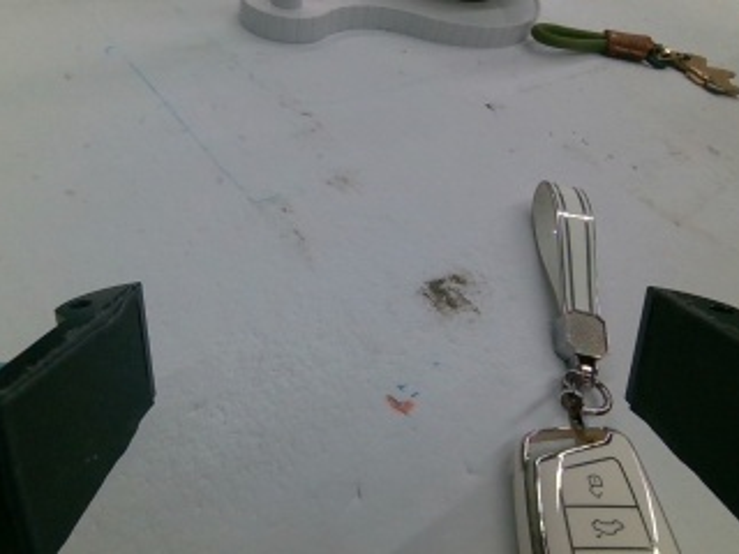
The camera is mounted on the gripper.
Say the depth of point (142, 153).
A) 8.5 inches
B) 17.2 inches
=> A)
the camera and point (405, 465) more than 4.2 inches apart?
A) Yes
B) No
=> A)
Could you estimate how far point (121, 310) is from the camera?
A) 2.1 inches
B) 3.2 inches
=> B)
Give me the range from the camera to point (608, 208).
A) 10.3 inches
B) 4.9 inches
C) 2.4 inches
D) 1.1 inches
=> A)
How far is point (287, 370) located from point (405, 465)?
A) 3.3 inches
B) 1.9 inches
C) 1.0 inches
D) 0.6 inches
=> B)
need distance point (142, 153) to point (608, 208)
A) 8.9 inches
B) 3.6 inches
C) 5.7 inches
D) 2.3 inches
=> A)
Measure the straight-line distance from point (75, 241) to point (121, 310).
A) 4.7 inches
B) 22.8 inches
C) 2.2 inches
D) 10.4 inches
=> A)
the depth at point (75, 241)?
A) 15.4 inches
B) 7.0 inches
=> B)
